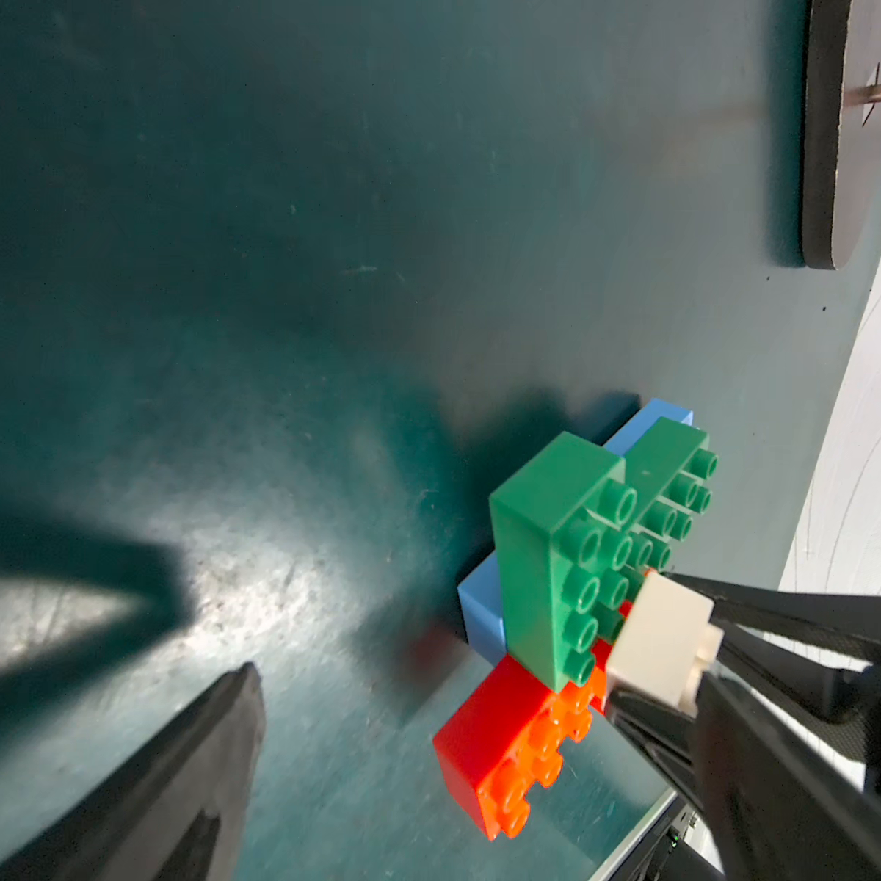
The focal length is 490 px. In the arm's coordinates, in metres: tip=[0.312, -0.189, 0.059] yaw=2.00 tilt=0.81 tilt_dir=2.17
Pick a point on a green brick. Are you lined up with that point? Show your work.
Green brick: pixel (586, 500)
Where the gripper would land, going straight down: (347, 593)
Gap right in the picture ≈ 0.038 m
Gap up in the picture ≈ 0.027 m
Picture right, in the arm's axes = (cos(yaw), sin(yaw)) = (cos(2.00), sin(2.00)) = (-0.416, 0.909)
Picture up, in the arm's axes = (-sin(yaw), cos(yaw)) = (-0.909, -0.416)
Move = gap right · picture right + gap up · picture up = 0.038 · (-0.416, 0.909) + 0.027 · (-0.909, -0.416) = (-0.040, 0.023) m
New position = tip + move = (0.312, -0.189) + (-0.040, 0.023) = (0.272, -0.166) m
Distance to move = √((-0.040)² + 0.023²) = 0.046 m
Lined up (within 0.02 m)? 0.046 ≥ 0.02, so no
